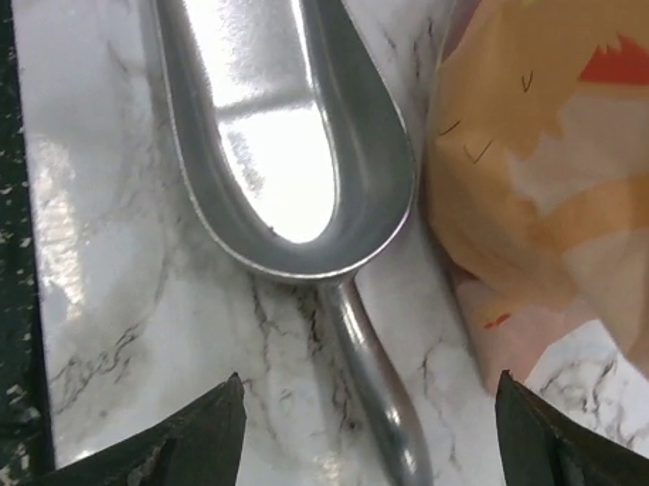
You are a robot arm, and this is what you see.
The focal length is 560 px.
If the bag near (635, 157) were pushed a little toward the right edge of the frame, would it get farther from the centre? Yes
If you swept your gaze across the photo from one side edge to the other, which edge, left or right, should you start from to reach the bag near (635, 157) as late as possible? Left
